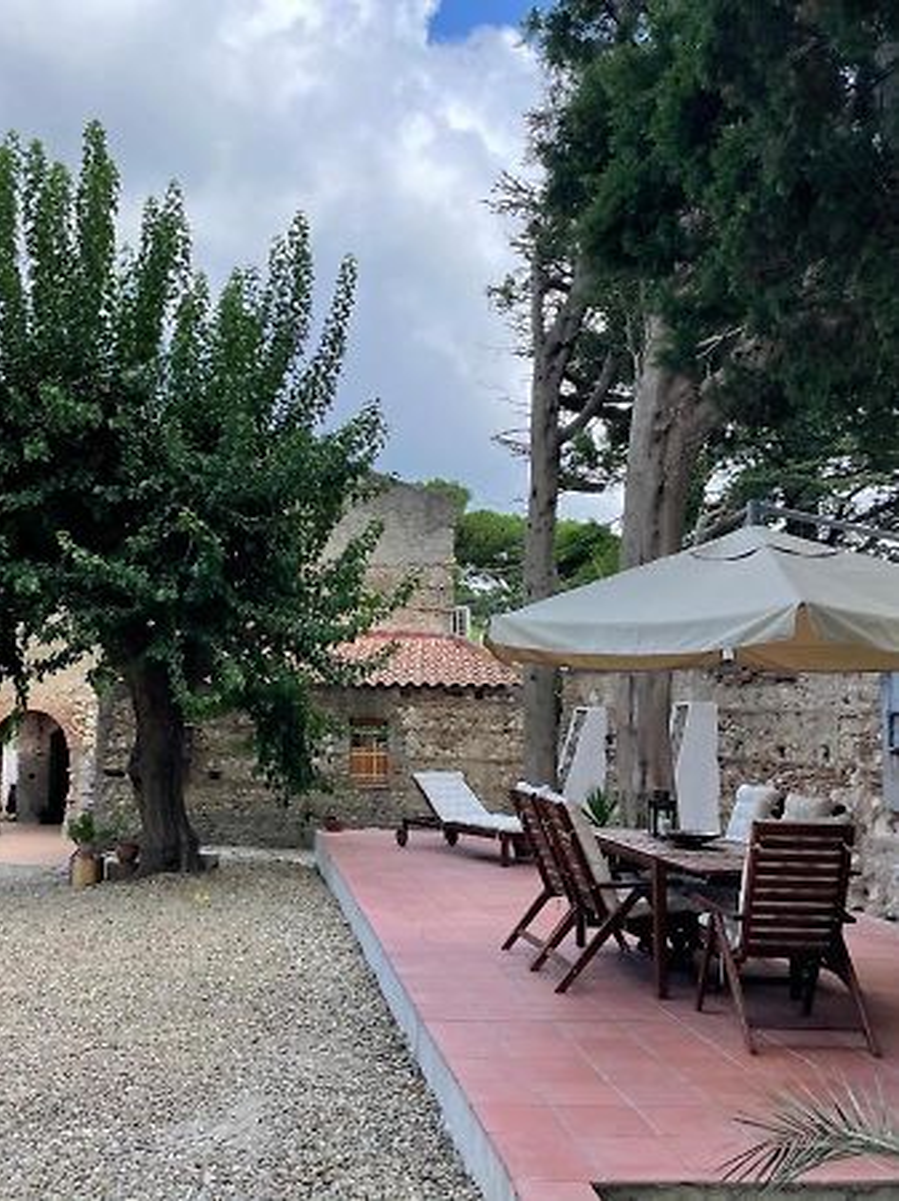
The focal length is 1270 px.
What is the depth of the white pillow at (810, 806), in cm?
712.3
